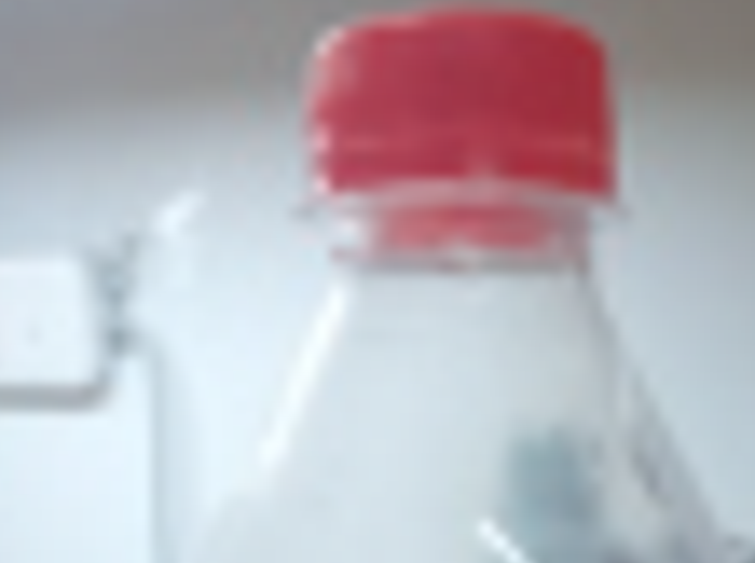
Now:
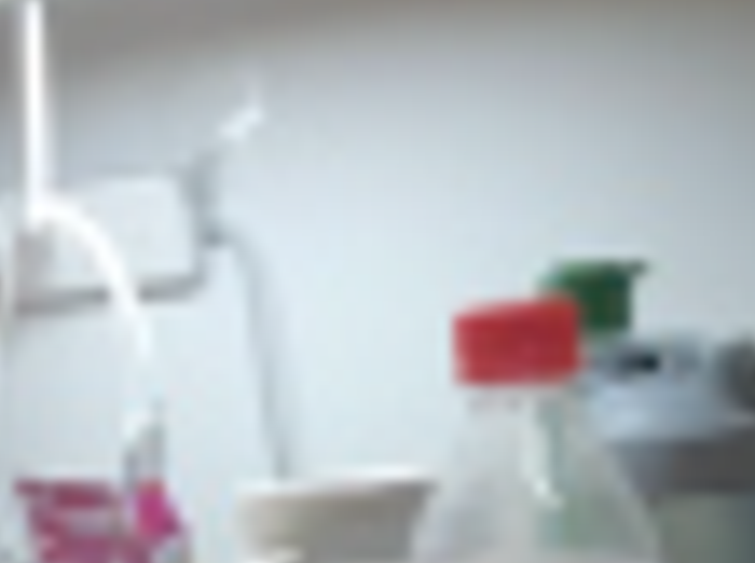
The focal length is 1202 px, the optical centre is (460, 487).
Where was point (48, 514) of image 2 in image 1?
out of view
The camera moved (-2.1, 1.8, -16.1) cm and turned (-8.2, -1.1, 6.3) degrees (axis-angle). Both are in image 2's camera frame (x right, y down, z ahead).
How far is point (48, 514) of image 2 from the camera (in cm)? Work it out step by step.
Same point in image 1: out of view, so can't triangulate
Estimated depth ~ 64.8 cm
